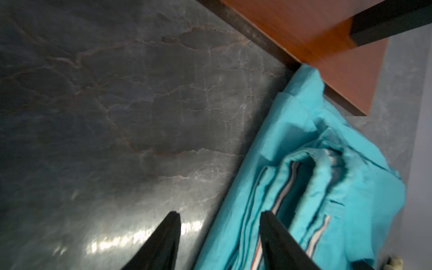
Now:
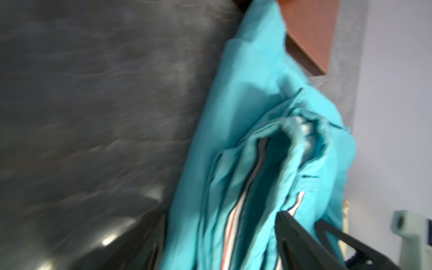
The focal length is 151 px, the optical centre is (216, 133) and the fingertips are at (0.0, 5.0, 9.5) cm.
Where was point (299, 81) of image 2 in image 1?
[336, 121]
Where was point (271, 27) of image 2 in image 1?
[312, 86]
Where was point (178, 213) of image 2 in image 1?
[231, 203]
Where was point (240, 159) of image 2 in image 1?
[277, 174]
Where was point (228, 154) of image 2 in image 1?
[270, 170]
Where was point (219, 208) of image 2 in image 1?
[259, 207]
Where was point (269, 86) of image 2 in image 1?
[307, 125]
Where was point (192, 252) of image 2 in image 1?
[236, 234]
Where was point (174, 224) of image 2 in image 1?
[227, 210]
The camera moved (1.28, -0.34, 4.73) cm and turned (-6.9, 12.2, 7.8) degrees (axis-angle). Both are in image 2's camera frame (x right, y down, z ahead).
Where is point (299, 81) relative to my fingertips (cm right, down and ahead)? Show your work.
Match in image 1: (336, 121)
Lens distortion: small, but non-square pixels can throw off triangulation
Estimated depth ≈ 14.2 cm
Right of the camera ≈ 7.8 cm
Down from the camera ≈ -4.5 cm
From the fingertips = (right, down, depth) − fingertips = (7.8, -4.5, 14.2) − (0.0, 5.0, 9.5) = (7.8, -9.5, 4.7) cm
Would closing now pinch that exact spot? no
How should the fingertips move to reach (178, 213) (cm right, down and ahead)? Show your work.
Match in image 1: (231, 203)
Lens distortion: small
Corrected for the turn = (231, 203) rotated by (6.9, -12.2, -7.8) degrees = (207, 181)
Parallax in y = 181 − 213 = -32 px
Pixels from centre = 181 − 133 = 48 px
Depth = (focal length × move down − pixels from centre × move ahead) ÷ parallax = (151 × (-0.34) − 48 × 4.73) ÷ (-32) = (-51.34 − 227.04) ÷ (-32) = -278.38 ÷ (-32) = 8.7 cm
Right of the camera ≈ -2.2 cm
Down from the camera ≈ 4.3 cm
From the fingertips = (right, down, depth) − fingertips = (-2.2, 4.3, 8.7) − (0.0, 5.0, 9.5) = (-2.2, -0.7, -0.8) cm
Would closing now pinch that exact spot? maybe
